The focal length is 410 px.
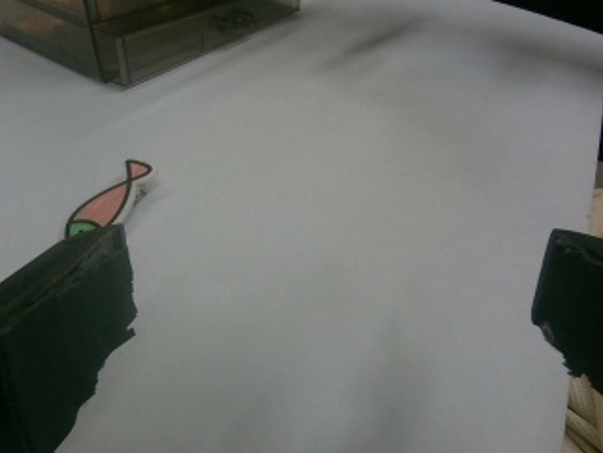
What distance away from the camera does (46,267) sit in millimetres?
65

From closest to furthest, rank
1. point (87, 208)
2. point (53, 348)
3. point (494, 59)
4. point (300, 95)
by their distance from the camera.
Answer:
1. point (53, 348)
2. point (87, 208)
3. point (300, 95)
4. point (494, 59)

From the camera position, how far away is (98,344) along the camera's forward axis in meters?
0.072

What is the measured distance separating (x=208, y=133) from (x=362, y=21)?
0.865 feet

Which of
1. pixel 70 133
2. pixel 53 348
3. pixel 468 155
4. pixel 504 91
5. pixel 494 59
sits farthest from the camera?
pixel 494 59

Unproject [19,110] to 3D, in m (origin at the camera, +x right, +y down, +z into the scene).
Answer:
(-0.165, -0.068, 0.235)

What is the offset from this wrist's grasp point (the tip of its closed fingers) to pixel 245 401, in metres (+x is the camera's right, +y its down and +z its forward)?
(-0.026, 0.051, 0.023)

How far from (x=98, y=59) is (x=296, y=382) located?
0.763 ft

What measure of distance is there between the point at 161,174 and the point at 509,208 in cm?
19.3

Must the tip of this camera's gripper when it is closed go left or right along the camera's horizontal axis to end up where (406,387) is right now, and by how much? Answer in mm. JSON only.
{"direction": "right", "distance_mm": 30}

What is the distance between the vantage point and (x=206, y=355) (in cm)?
14.6

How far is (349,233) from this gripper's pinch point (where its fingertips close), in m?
0.088

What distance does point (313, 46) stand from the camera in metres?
0.360

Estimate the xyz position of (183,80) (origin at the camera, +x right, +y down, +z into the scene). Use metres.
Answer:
(-0.083, -0.103, 0.285)

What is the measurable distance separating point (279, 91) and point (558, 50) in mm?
344

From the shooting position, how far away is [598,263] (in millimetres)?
74

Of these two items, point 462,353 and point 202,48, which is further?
point 202,48

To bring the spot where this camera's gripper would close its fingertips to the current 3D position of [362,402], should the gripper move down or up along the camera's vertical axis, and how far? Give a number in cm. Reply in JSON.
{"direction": "down", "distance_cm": 5.4}

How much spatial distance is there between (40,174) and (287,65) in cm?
20.0

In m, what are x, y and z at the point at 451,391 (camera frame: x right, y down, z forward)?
(0.055, 0.060, 0.150)

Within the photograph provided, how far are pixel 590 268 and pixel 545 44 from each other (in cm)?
48.1

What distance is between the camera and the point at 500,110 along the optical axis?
320 millimetres

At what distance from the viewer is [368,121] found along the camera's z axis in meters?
0.279

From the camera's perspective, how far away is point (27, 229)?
17.5 centimetres

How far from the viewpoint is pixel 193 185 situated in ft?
0.686

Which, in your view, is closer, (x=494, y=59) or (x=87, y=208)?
(x=87, y=208)
